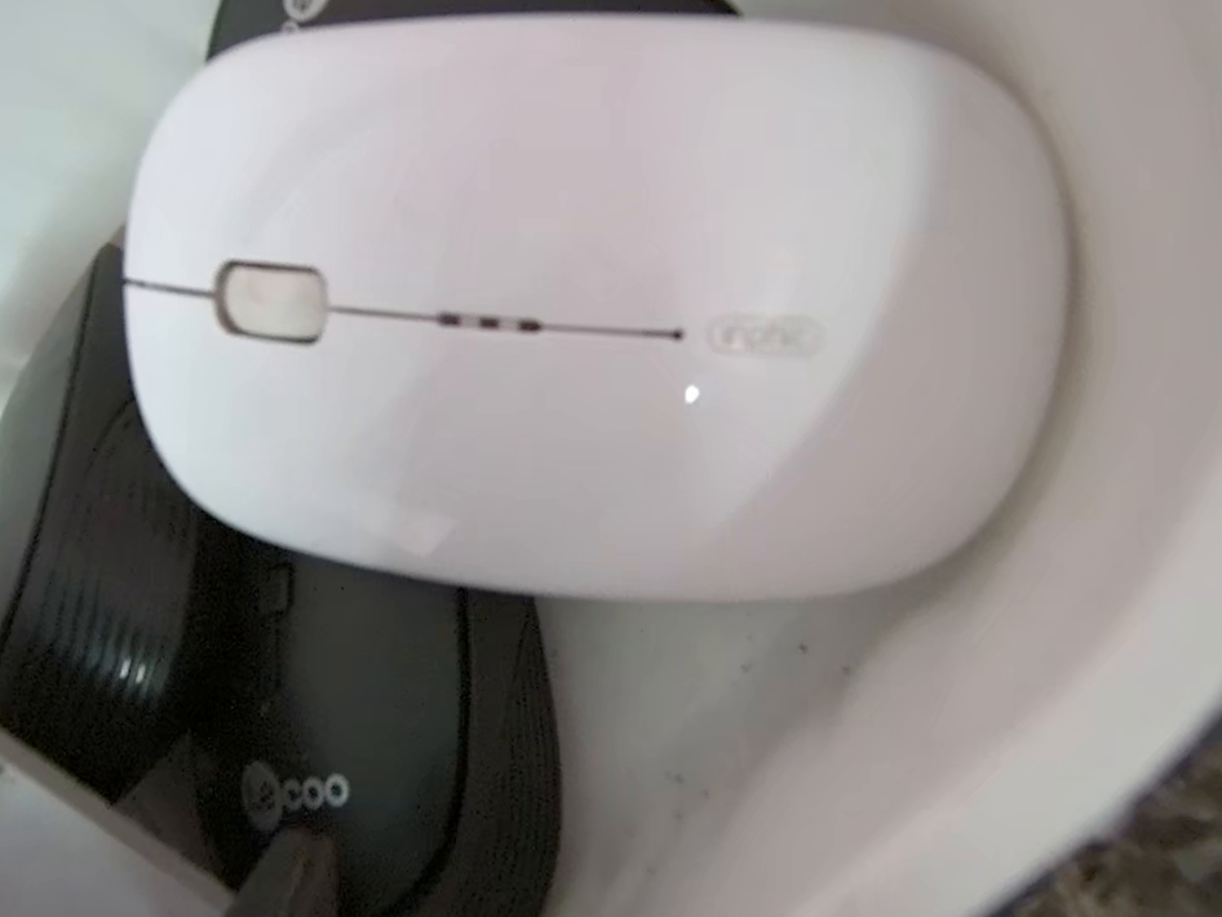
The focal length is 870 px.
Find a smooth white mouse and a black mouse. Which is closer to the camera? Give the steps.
Smooth white mouse: at (590, 302), depth ≈ 8.5 cm
Black mouse: at (376, 717), depth ≈ 12.0 cm
Compare the depths: 8.5 < 12.0
Answer: smooth white mouse
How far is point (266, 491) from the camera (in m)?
0.102
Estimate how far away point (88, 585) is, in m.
0.120
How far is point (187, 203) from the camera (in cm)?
10.1
